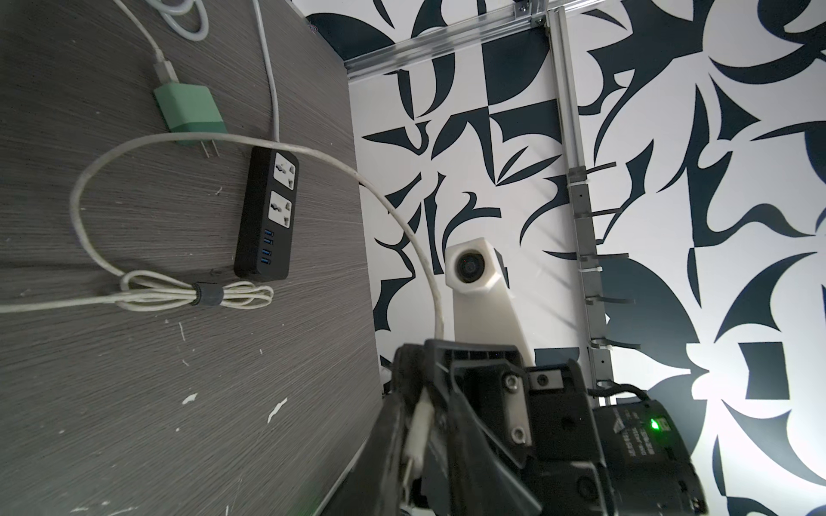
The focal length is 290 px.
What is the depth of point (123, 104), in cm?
23.6
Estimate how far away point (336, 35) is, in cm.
59.8
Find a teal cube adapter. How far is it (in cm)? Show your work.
Pixel: (187, 106)
Opposite edges: (190, 131), (191, 84)
Apparent size = sqrt((191 - 190)**2 + (131 - 84)**2) = 47 px
Real size ~ 4.1 cm
Distance = focal length * real size / apparent size = 290 * 4.1 / 47 = 25.3 cm
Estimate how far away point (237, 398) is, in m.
0.307
